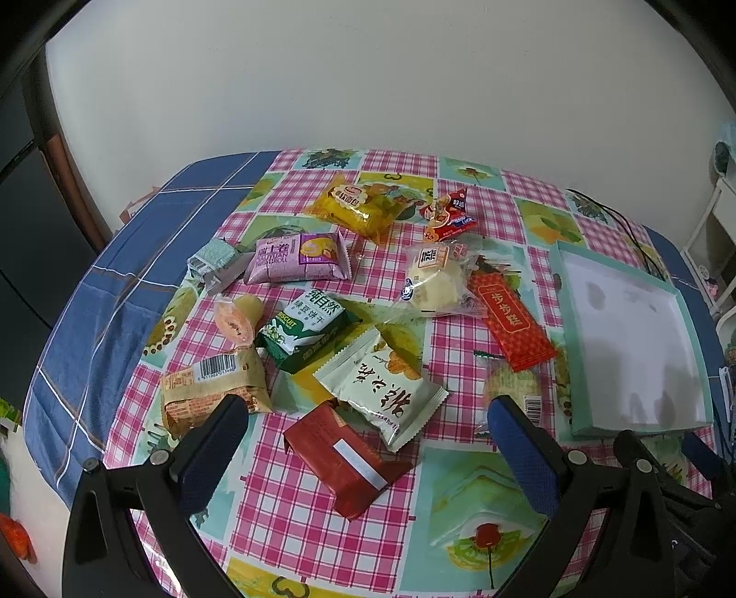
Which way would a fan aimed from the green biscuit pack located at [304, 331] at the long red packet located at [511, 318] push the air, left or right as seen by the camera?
Right
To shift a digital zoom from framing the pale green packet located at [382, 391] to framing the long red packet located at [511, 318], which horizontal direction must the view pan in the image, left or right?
Right
